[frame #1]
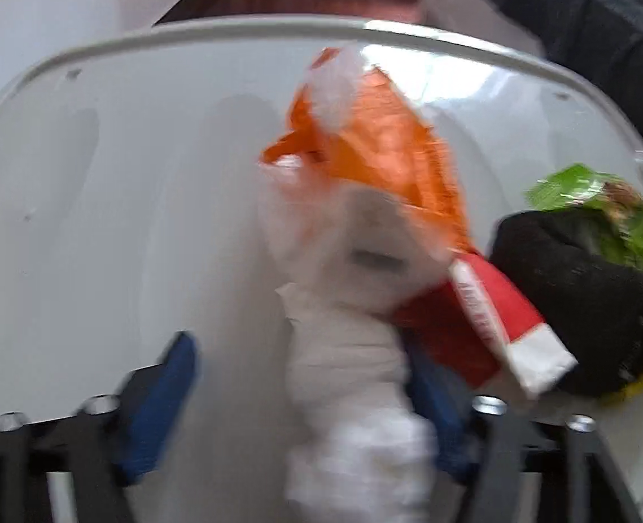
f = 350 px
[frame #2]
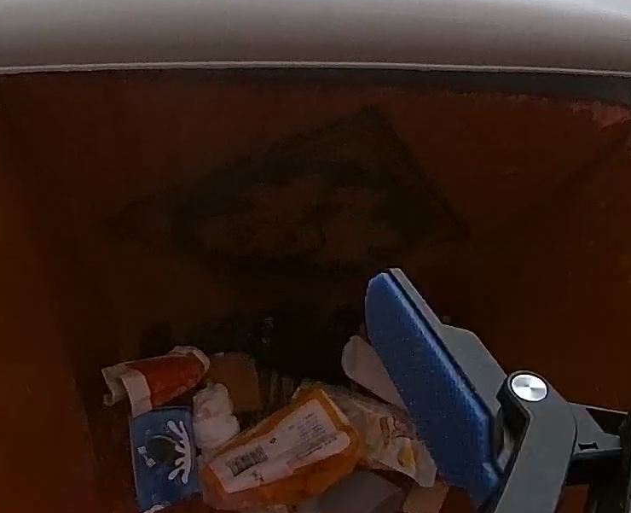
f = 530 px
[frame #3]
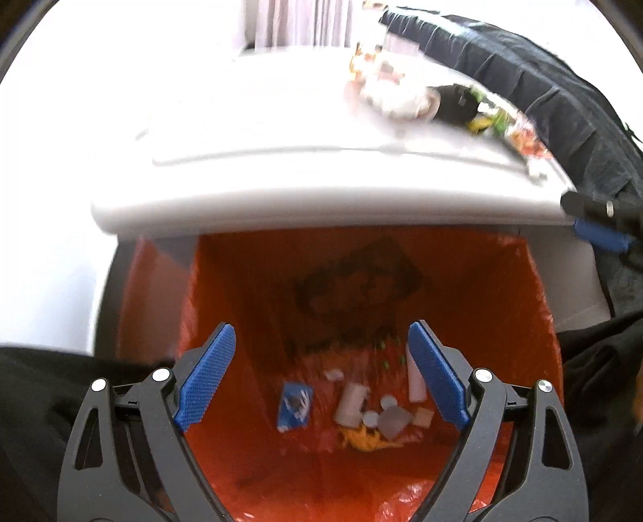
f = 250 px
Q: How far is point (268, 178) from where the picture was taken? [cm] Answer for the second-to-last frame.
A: ~26.2 centimeters
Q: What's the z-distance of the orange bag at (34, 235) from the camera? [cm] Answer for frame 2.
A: ~21.4 centimeters
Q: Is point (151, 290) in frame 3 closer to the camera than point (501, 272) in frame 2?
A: Nope
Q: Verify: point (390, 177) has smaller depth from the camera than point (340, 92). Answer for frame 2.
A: Nope
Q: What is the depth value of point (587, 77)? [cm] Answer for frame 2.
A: ~23.5 centimeters
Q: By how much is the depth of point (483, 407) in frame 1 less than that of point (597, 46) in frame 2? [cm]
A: 12.7 centimeters
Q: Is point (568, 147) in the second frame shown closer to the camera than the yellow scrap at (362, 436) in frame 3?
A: Yep
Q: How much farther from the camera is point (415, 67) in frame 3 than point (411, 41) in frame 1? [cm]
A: 12.8 centimeters
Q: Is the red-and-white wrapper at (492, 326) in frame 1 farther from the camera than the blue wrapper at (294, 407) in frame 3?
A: Nope
